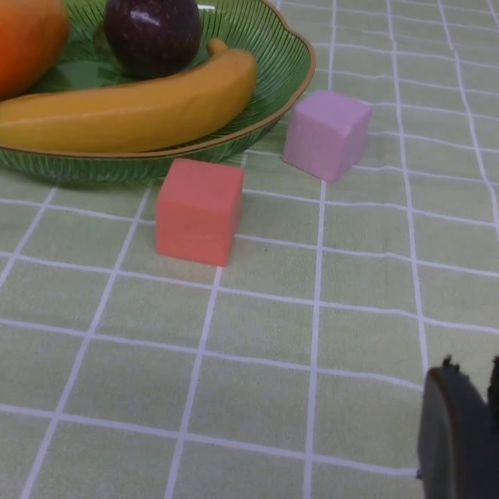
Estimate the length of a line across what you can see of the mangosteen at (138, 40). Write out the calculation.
Physical span: about 5.9 cm
Endpoints: (104, 40), (200, 40)
Apparent span = 200 - 104 = 96 px
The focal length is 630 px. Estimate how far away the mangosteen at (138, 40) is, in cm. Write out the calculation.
Distance = focal length * physical span / apparent span = 630 * 5.9 / 96 = 38.7 cm
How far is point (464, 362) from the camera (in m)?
0.27
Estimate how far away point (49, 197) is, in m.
0.33
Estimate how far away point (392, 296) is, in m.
0.29
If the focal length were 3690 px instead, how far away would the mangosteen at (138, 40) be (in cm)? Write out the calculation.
Distance = focal length * physical span / apparent span = 3690 * 5.9 / 96 = 226.8 cm
